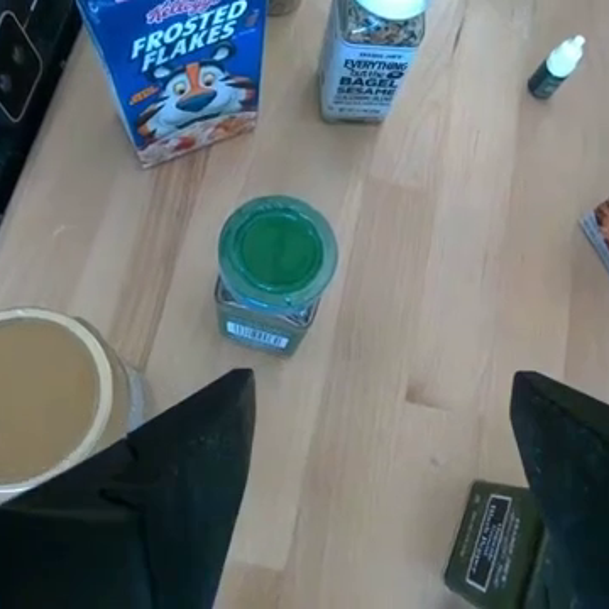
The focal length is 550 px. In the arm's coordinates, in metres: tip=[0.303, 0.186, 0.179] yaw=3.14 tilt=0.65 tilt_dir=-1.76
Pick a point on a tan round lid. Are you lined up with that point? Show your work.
Tan round lid: pixel (14, 403)
Going straight down, the gripper lands at: (304, 436)
Gap right in the picture ≈ -0.103 m
Gap up in the picture ≈ 0.005 m
Picture right, in the arm's axes = (cos(yaw), sin(yaw)) = (cos(3.14), sin(3.14)) = (-1.000, 0.002)
Picture up, in the arm's axes = (-sin(yaw), cos(yaw)) = (-0.002, -1.000)
Move = gap right · picture right + gap up · picture up = -0.103 · (-1.000, 0.002) + 0.005 · (-0.002, -1.000) = (0.103, -0.005) m
New position = tip + move = (0.303, 0.186) + (0.103, -0.005) = (0.406, 0.181) m
Length of the move = √(0.103² + (-0.005)²) = 0.103 m
Lined up (within 0.02 m)? 0.103 ≥ 0.02, so no
